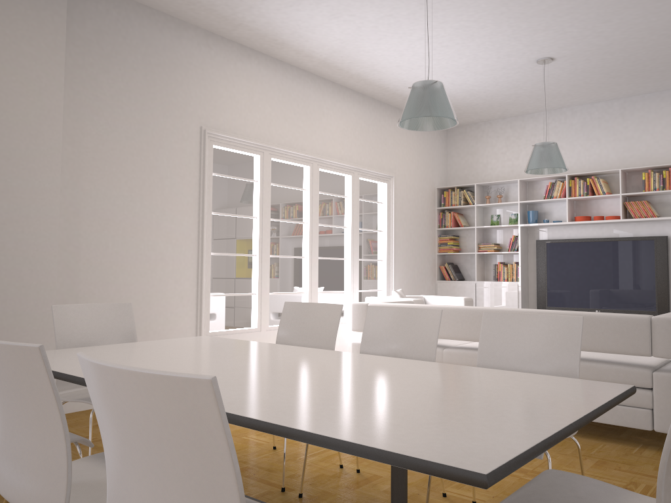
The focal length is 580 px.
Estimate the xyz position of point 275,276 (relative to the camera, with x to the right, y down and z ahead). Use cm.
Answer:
(-66, 41, 642)

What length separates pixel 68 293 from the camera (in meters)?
4.58

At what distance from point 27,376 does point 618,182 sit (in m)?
7.79

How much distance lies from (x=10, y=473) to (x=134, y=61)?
4228mm

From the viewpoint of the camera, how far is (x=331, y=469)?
3.29 m

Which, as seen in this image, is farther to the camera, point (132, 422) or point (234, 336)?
point (234, 336)

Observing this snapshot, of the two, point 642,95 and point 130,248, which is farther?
point 642,95

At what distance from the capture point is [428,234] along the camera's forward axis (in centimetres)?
891

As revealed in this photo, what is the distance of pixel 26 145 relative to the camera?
4.20 metres

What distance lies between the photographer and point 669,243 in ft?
23.9

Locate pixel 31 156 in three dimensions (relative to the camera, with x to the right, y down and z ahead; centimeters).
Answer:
(-221, -60, 422)

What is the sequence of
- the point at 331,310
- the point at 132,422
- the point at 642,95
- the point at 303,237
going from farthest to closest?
the point at 642,95
the point at 303,237
the point at 331,310
the point at 132,422

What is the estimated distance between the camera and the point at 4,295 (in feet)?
13.3

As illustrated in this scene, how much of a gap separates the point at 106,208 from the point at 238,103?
187 cm

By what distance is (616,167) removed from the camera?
7.82 metres

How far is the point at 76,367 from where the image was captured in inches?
92.3

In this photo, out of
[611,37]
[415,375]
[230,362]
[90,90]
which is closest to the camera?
[415,375]

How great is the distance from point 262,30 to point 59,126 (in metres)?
2.26

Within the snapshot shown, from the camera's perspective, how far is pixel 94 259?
4761 millimetres

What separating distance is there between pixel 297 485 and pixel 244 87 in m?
4.27

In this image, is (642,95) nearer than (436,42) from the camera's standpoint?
No

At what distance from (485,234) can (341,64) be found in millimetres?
3694

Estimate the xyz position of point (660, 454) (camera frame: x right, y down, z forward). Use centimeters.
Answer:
(203, 134, 362)
